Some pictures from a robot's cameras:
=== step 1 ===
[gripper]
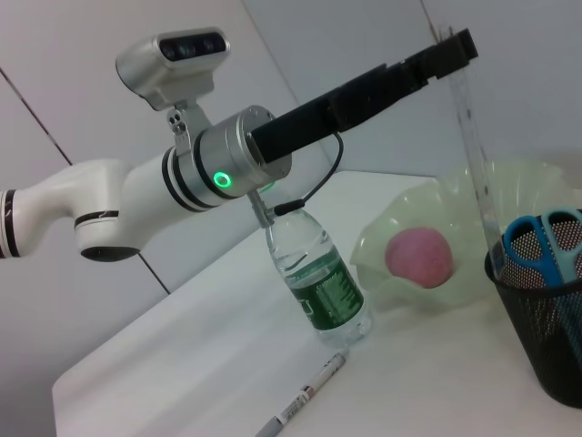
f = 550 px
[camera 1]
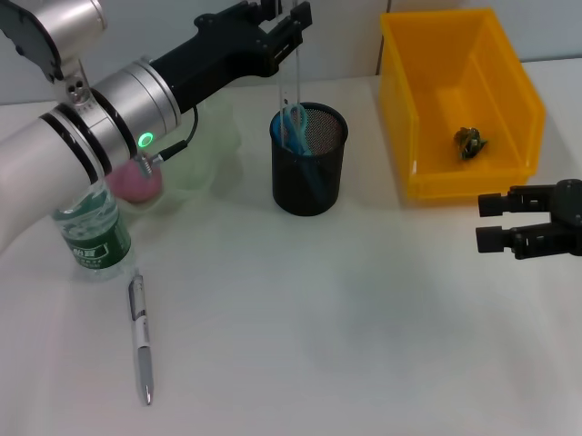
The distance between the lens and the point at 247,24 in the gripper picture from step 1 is 36.2 inches.
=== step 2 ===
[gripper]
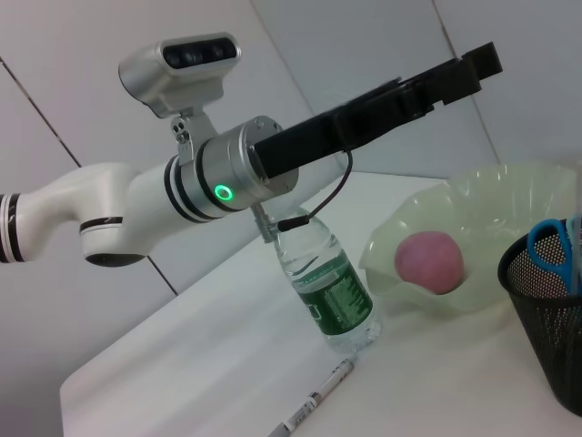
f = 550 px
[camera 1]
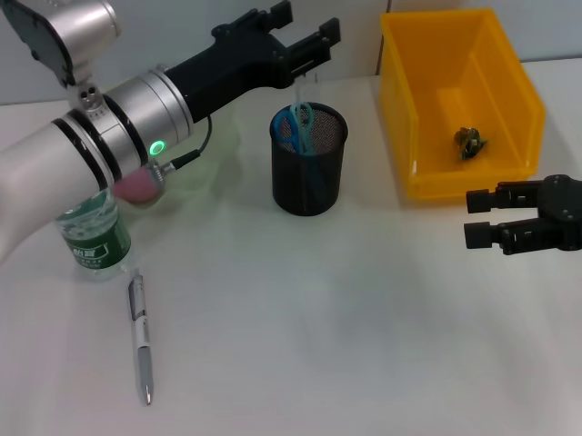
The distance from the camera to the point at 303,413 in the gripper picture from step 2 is 19.3 inches.
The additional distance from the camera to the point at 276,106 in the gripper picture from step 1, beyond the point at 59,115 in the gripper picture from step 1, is 5.7 inches.
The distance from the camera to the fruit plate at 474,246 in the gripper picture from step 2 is 22.8 inches.
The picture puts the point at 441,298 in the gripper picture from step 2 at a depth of 18.2 inches.
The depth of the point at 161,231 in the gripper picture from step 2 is 17.5 inches.
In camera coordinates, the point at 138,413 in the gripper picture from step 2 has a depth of 25.5 inches.
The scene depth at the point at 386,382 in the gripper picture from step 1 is 18.7 inches.
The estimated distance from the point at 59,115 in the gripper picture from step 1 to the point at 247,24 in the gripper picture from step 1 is 13.1 inches.
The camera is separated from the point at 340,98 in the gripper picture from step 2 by 33.9 inches.
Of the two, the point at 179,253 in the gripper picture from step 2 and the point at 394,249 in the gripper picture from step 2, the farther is the point at 179,253 in the gripper picture from step 2.
